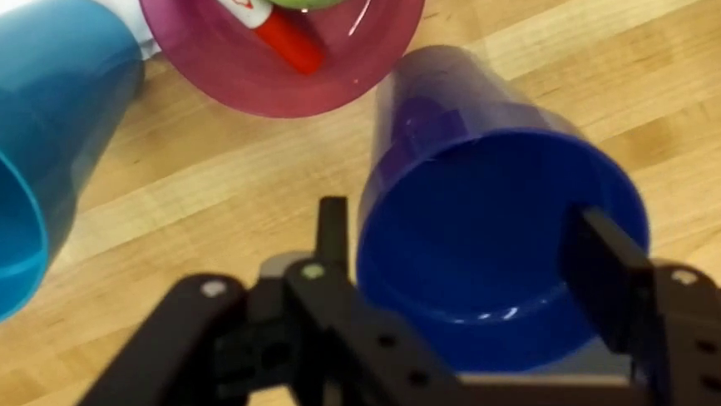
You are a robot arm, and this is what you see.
(1) Which is the more faraway one, the red cap at [293, 42] or the spot at pixel [17, 381]?
Solution: the spot at pixel [17, 381]
(2) Between the translucent magenta round bowl at [235, 76] and the spot at pixel [366, 377], which is at greater depth?
Solution: the translucent magenta round bowl at [235, 76]
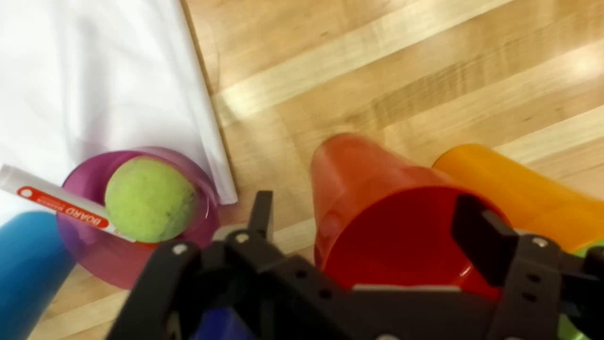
(3) Which is the more faraway one, the purple bowl at [111, 262] or the orange tumbler at [514, 184]?
Solution: the purple bowl
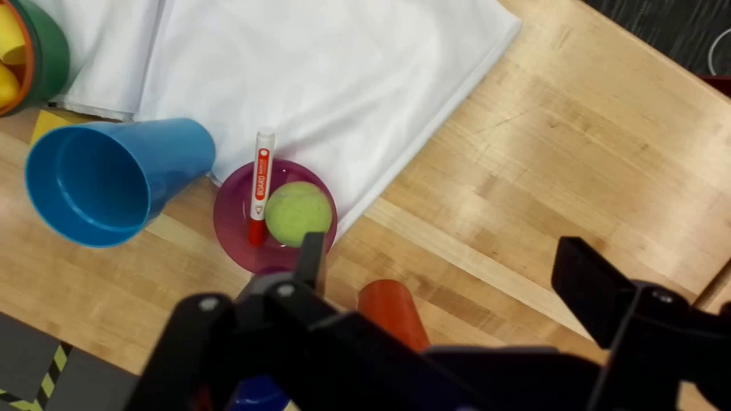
(4) Which is the more faraway one, the light blue cup at [177, 150] or the purple bowl at [231, 231]?
Solution: the purple bowl
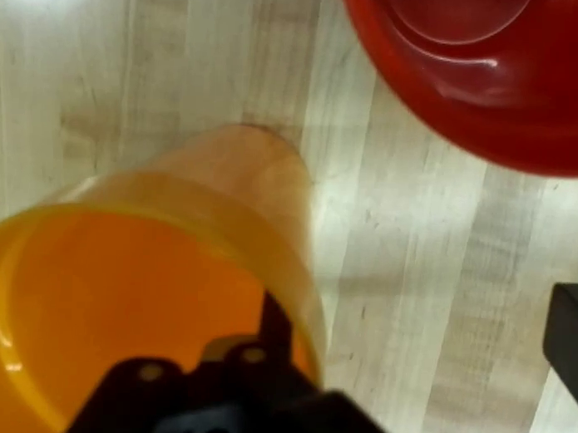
(5) Which is the more faraway one, the spot at pixel [35, 366] or the wooden table at [416, 282]?
Solution: the wooden table at [416, 282]
